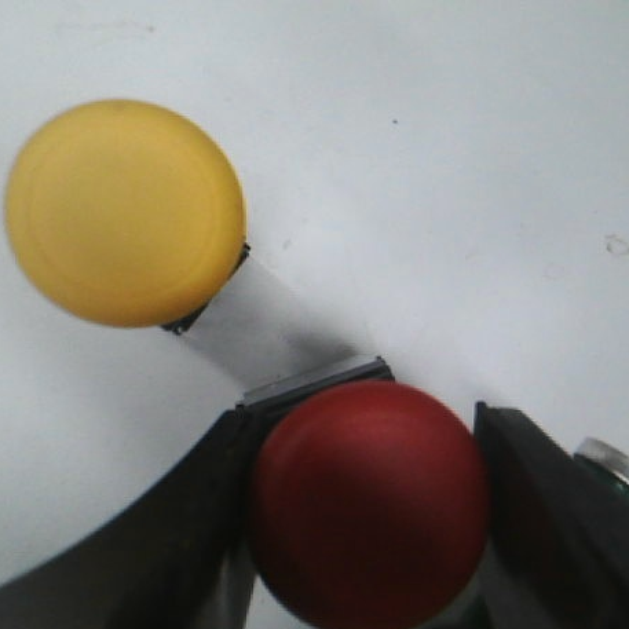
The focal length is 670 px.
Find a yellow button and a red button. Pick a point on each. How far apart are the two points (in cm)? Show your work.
Yellow button: pixel (125, 209), depth ≈ 11.2 cm
Red button: pixel (369, 508), depth ≈ 10.0 cm
Gap in the image plane ≈ 6.1 cm
Depth gap = 11.2 − 10.0 = 1.2 cm
Total distance = √(gap in the image plane² + depth gap²) = √(6.1² + 1.2²) = 6.2 cm
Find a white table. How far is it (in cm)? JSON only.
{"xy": [545, 153], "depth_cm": 21.1}
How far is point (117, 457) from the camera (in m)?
0.183
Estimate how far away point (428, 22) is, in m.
0.203
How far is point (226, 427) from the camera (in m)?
0.111
